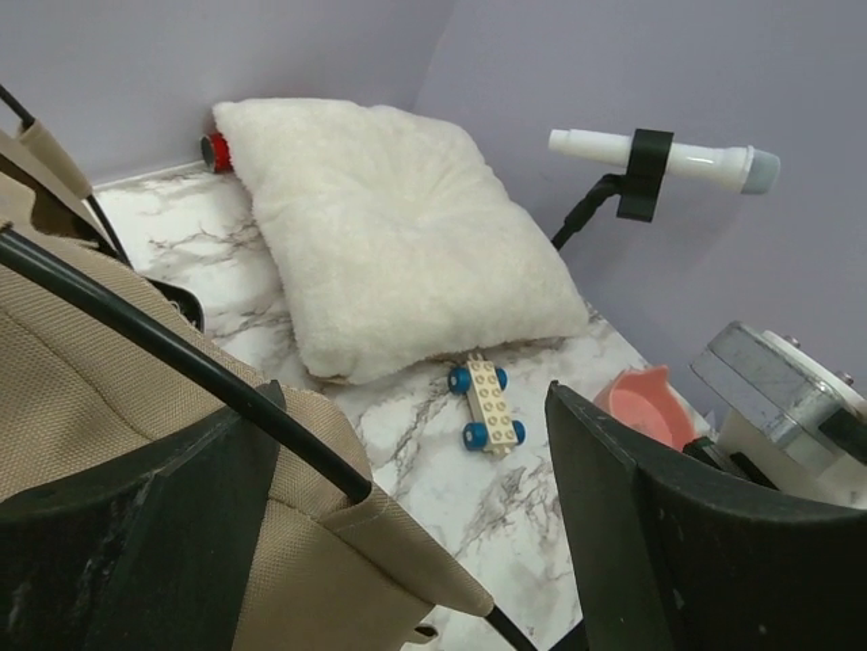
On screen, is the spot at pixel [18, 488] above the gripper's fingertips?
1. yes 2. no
2. no
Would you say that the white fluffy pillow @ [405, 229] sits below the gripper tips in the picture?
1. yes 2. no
2. no
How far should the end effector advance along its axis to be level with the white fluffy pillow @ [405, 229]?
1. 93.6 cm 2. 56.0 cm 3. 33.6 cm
3. 33.6 cm
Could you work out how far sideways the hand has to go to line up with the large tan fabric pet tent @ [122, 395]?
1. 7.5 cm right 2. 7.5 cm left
2. 7.5 cm left
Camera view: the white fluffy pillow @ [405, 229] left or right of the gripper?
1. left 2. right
1. left
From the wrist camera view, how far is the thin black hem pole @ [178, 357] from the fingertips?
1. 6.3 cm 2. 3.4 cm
1. 6.3 cm
